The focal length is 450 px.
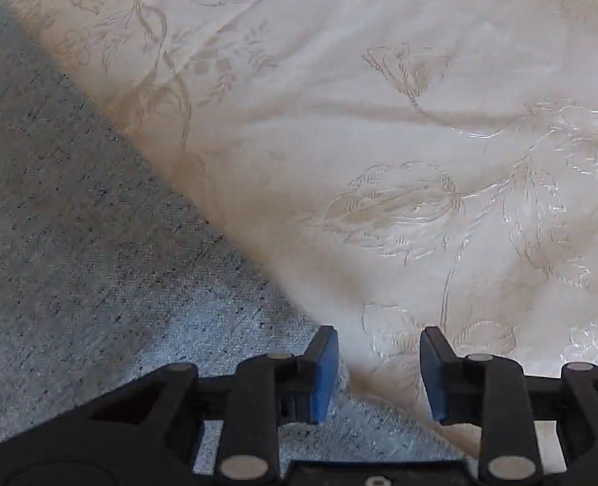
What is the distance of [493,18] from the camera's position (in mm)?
291

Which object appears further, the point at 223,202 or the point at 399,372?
the point at 223,202

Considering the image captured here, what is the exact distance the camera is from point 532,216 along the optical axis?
232 mm

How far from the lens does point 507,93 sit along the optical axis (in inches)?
10.39

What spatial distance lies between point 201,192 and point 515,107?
0.657 ft

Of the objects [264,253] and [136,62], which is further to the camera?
[136,62]

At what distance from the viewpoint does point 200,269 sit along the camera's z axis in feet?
0.754

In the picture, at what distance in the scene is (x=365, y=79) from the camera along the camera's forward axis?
0.890 ft

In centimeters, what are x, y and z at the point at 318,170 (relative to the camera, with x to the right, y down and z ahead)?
(1.1, -4.0, 25.0)

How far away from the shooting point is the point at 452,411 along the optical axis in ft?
0.308

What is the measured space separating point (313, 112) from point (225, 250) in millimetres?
97

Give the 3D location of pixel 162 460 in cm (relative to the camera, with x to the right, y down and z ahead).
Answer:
(-2.1, 3.2, 6.0)

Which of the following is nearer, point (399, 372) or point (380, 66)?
point (399, 372)

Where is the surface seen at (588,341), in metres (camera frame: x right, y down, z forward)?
(0.150, 0.054, 0.201)

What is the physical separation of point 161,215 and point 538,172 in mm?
218

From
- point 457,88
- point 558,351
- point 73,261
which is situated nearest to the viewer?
point 558,351

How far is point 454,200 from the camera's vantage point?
0.784ft

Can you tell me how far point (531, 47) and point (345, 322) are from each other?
0.239 meters

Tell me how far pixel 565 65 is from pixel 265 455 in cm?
32.8

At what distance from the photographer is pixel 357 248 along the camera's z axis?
0.762ft

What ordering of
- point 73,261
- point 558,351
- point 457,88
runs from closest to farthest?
1. point 558,351
2. point 73,261
3. point 457,88

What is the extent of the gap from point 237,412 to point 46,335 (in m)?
0.192

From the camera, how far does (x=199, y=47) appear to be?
0.942ft
